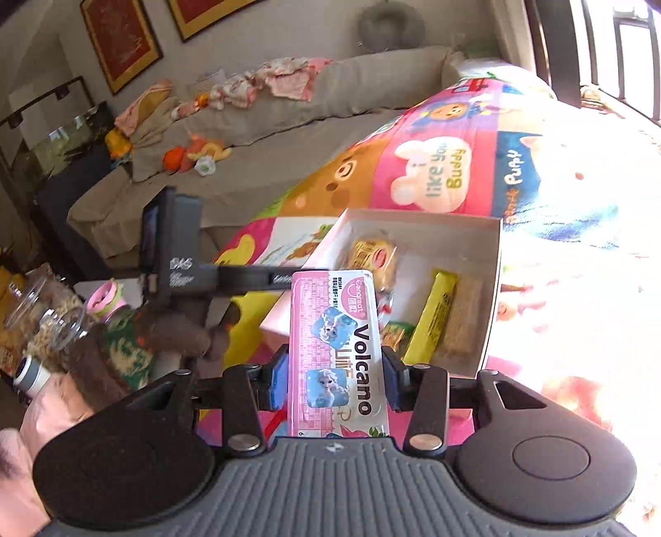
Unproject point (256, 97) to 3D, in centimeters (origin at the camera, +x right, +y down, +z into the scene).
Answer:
(-40.1, -93.7, 134.5)

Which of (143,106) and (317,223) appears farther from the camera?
(143,106)

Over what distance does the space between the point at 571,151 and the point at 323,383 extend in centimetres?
49.2

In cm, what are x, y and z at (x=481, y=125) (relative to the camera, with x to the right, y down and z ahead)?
(25.5, -26.8, 44.4)

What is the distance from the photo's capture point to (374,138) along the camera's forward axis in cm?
58.6

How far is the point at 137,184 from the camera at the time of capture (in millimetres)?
1800

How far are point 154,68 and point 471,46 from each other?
200.4 cm

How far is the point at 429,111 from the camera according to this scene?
557 mm

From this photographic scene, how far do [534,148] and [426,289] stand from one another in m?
0.30

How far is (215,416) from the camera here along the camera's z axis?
293 millimetres

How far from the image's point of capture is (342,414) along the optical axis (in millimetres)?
113

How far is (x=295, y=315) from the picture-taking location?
0.451 ft

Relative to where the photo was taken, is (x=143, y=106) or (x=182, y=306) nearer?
(x=182, y=306)

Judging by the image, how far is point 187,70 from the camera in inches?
59.07

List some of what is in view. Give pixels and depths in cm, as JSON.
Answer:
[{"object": "box", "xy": [494, 298], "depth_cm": 24.1}, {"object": "bun", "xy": [372, 256], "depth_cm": 35.6}, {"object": "grey sofa", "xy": [231, 165], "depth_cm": 129.3}, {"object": "pink-lidded cup", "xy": [103, 302], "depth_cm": 66.2}, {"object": "bars", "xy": [438, 318], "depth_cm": 29.2}]

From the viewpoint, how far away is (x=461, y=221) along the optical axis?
325 mm

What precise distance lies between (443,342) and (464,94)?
0.58 metres

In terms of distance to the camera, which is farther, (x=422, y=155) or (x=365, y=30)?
(x=365, y=30)
